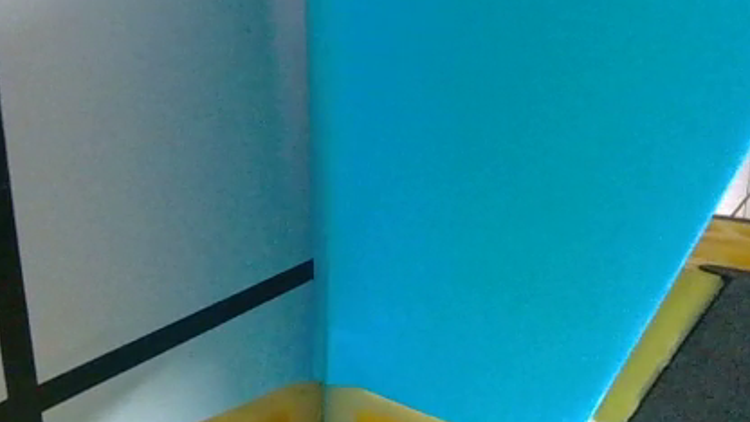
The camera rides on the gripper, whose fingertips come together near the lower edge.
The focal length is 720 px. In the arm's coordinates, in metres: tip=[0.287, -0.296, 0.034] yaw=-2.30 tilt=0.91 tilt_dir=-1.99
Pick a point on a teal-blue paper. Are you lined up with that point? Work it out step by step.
Teal-blue paper: pixel (548, 76)
Going straight down, the gripper lands at: (191, 362)
Gap right in the picture ~ 0.031 m
Gap up in the picture ~ 0.044 m
Picture right, in the arm's axes = (cos(yaw), sin(yaw)) = (cos(-2.30), sin(-2.30)) = (-0.666, -0.746)
Picture up, in the arm's axes = (-sin(yaw), cos(yaw)) = (0.746, -0.666)
Move = gap right * picture right + gap up * picture up = 0.031 * (-0.666, -0.746) + 0.044 * (0.746, -0.666) = (0.012, -0.052) m
Target = tip + move = (0.287, -0.296) + (0.012, -0.052) = (0.299, -0.348) m
Distance to move = sqrt(0.012**2 + (-0.052)**2) = 0.053 m
Lined up (within 0.02 m)? 0.053 >= 0.02, so no
